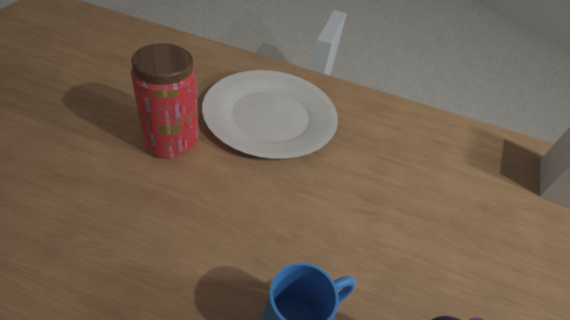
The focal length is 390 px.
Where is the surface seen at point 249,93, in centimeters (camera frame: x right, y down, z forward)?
(-6.4, -11.9, 68.9)

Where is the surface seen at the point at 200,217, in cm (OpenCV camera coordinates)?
(-11.1, 7.5, 50.3)

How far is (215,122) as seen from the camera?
61.1 cm

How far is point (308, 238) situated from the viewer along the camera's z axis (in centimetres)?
50.3

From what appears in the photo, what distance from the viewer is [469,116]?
2.336 m

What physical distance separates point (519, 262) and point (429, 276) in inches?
5.48

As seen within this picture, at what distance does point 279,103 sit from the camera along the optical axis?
0.682m

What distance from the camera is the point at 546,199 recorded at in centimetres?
61.4

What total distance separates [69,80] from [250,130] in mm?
324

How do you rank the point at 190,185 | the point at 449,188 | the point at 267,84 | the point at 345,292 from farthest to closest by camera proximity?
the point at 267,84
the point at 449,188
the point at 190,185
the point at 345,292

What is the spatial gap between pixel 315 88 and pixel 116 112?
343 millimetres

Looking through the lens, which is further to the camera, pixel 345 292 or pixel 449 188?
pixel 449 188

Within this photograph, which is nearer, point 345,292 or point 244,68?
point 345,292

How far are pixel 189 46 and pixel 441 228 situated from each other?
57.4 cm

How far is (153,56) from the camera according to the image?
1.586 ft

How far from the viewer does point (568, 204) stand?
60.2cm

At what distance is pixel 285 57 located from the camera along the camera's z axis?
8.236 ft

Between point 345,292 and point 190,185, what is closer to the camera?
point 345,292

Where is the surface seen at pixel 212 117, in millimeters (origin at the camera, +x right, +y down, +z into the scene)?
(-117, -69, 619)

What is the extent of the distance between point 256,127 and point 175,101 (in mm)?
171

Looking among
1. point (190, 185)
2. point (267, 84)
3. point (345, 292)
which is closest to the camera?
point (345, 292)

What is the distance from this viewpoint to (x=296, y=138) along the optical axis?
624 millimetres

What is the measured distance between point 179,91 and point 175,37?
1.182 feet
